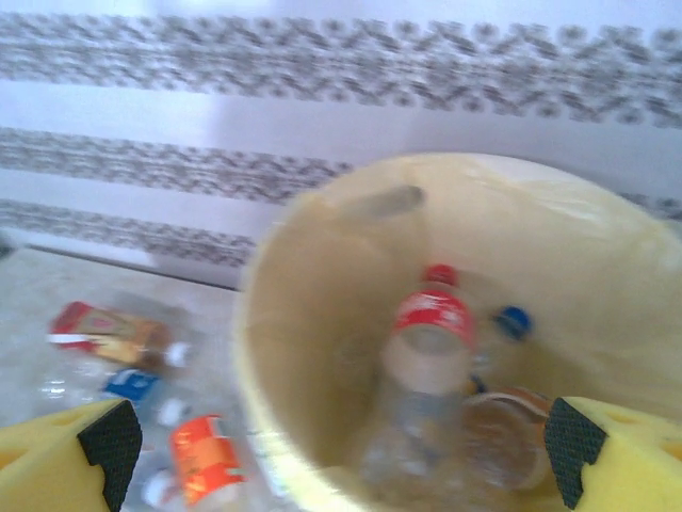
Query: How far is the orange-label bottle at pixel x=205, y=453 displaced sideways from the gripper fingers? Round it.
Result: Looks like 5 inches to the left.
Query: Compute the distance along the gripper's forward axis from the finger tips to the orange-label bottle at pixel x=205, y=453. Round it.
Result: Roughly 9 inches ahead of the tips.
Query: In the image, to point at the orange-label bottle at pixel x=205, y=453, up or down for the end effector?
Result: I'd say down.
